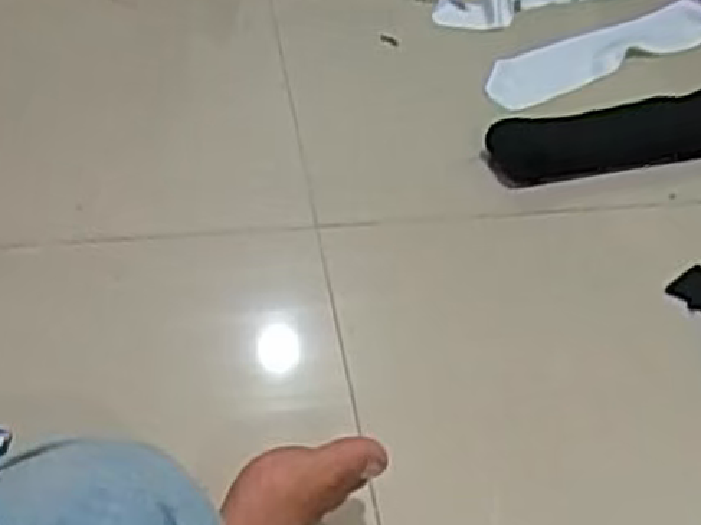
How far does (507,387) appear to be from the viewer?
754mm

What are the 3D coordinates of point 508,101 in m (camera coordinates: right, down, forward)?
(0.152, -0.156, 1.030)

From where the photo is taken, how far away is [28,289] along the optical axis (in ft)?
2.58

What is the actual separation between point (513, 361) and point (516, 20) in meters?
0.52

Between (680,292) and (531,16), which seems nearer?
(680,292)

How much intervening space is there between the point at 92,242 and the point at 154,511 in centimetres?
43.6

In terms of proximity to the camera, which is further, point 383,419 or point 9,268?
point 9,268

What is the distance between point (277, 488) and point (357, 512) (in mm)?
103

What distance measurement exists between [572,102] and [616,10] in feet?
0.68

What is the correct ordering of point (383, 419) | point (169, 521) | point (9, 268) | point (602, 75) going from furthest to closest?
point (602, 75) → point (9, 268) → point (383, 419) → point (169, 521)

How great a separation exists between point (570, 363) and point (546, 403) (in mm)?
41

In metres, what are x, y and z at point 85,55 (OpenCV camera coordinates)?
(-0.321, -0.251, 1.256)

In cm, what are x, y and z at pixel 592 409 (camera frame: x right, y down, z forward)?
(16.2, 9.8, 74.1)

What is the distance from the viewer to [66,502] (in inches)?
17.93

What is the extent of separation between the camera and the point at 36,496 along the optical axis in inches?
18.13

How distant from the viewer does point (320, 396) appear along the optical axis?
0.74 m

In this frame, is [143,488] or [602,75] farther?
[602,75]

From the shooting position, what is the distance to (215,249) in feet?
2.72

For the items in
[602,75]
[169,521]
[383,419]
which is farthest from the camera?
[602,75]

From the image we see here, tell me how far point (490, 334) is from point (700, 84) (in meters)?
0.38

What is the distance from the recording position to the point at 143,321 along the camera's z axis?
2.514 feet

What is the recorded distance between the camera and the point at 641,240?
0.85 meters

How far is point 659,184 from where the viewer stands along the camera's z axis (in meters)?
0.92
